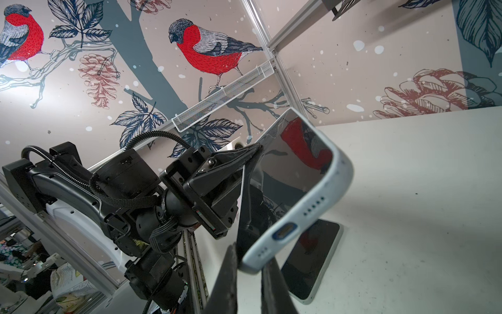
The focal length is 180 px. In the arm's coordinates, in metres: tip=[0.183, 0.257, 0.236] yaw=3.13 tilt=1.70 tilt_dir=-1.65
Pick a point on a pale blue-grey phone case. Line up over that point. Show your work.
Pale blue-grey phone case: pixel (312, 209)
Spot straight below the gripper: (250, 255)
Gap right in the picture ≈ 0.039 m
Gap up in the picture ≈ -0.014 m, after correcting for the viewing angle (in raw pixels, the point is above the landing spot)
Picture right, in the arm's axes = (cos(yaw), sin(yaw)) = (cos(3.13), sin(3.13)) = (-1.000, 0.012)
Picture up, in the arm's axes = (-sin(yaw), cos(yaw)) = (-0.012, -1.000)
Move = gap right · picture right + gap up · picture up = 0.039 · (-1.000, 0.012) + (-0.014) · (-0.012, -1.000) = (-0.039, 0.014) m
Target = tip + move = (0.183, 0.257) + (-0.039, 0.014) = (0.144, 0.271) m
Distance to move = √((-0.039)² + 0.014²) = 0.041 m
Lined up already (within 0.02 m)? 0.041 ≥ 0.02, so no
